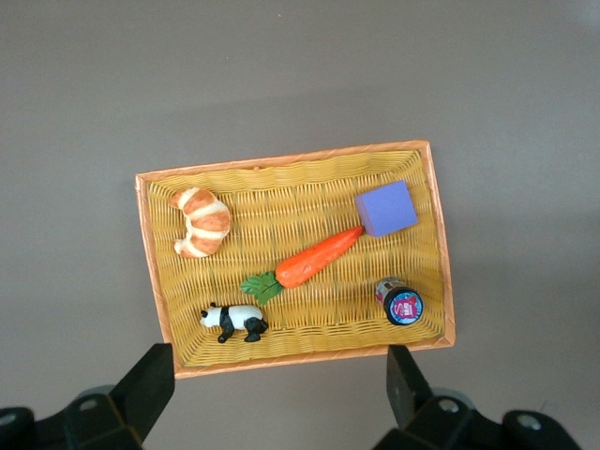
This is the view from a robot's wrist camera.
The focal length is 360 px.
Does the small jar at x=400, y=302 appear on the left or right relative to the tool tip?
right

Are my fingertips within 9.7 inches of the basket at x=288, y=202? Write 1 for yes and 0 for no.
0

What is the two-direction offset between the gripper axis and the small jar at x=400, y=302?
right by 5.3 inches, down by 2.3 inches

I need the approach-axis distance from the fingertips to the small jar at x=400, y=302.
11.6 inches

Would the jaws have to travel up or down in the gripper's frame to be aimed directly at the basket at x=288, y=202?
up

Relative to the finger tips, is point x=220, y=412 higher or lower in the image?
lower

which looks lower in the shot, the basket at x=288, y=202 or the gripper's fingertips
the gripper's fingertips

